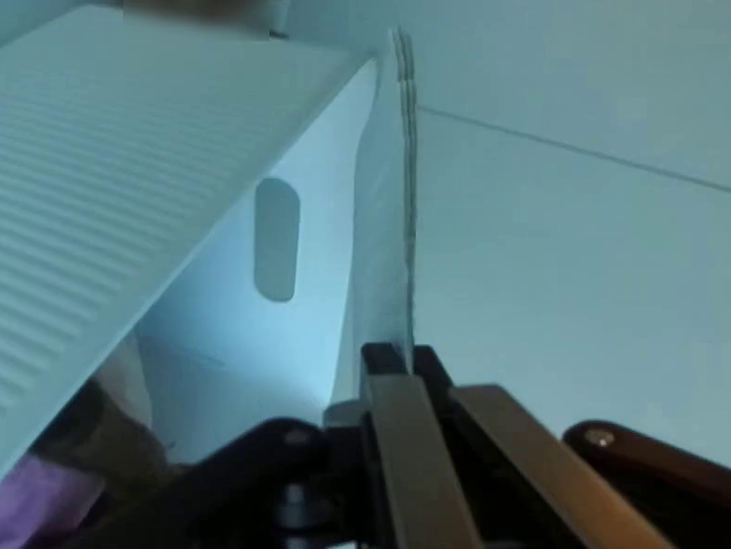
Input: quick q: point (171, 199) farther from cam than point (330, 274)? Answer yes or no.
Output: no
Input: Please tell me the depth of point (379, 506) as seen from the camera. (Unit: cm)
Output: 9.5cm
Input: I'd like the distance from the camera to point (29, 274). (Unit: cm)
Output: 18.8cm
